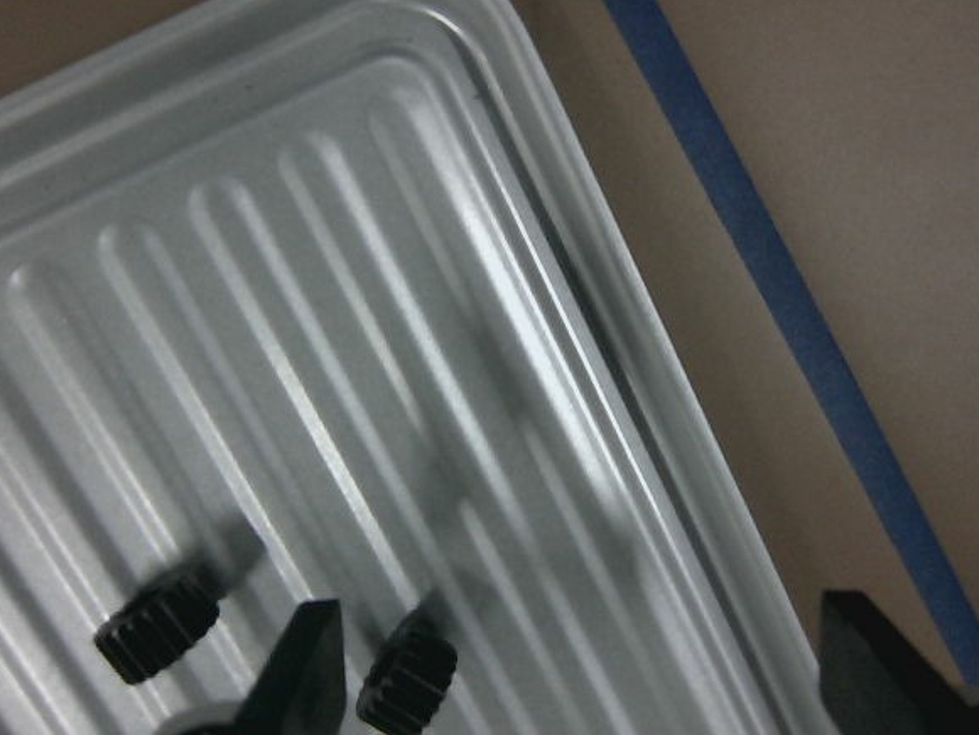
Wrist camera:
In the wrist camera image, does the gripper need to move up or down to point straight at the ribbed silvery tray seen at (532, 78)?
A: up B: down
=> A
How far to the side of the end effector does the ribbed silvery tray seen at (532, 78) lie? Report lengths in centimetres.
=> 0.9 cm to the left
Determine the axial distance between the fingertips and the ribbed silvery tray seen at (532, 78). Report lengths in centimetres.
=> 0.5 cm
